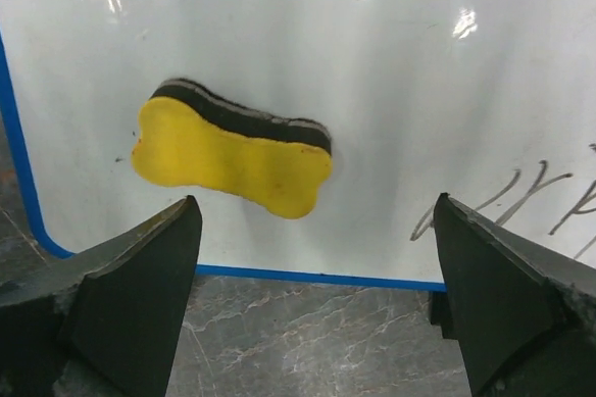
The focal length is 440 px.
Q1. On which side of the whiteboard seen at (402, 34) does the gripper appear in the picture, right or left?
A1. left

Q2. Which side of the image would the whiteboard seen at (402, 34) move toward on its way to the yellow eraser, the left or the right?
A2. left

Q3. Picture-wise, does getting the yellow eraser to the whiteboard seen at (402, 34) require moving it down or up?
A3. up

